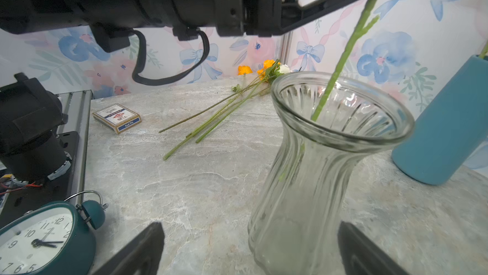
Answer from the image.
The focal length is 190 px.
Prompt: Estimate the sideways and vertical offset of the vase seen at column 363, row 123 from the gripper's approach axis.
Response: right 9.4 centimetres, up 2.1 centimetres

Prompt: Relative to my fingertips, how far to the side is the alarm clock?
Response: left 21.7 centimetres

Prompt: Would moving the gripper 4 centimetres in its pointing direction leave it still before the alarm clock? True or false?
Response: true

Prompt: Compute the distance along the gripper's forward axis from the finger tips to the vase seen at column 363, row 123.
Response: 7.4 centimetres

